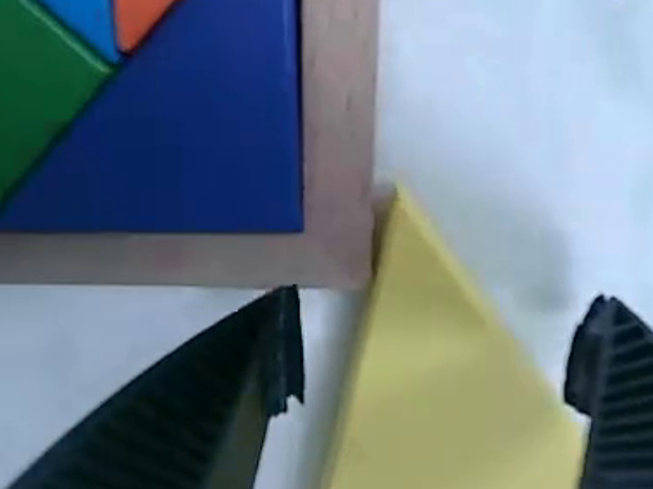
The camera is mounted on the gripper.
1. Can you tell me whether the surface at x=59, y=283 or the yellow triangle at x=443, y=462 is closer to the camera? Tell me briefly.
That would be the surface at x=59, y=283.
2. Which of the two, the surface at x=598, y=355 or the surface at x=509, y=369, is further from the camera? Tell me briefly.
My answer is the surface at x=509, y=369.
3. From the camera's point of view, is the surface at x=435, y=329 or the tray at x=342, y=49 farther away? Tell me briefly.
It's the surface at x=435, y=329.
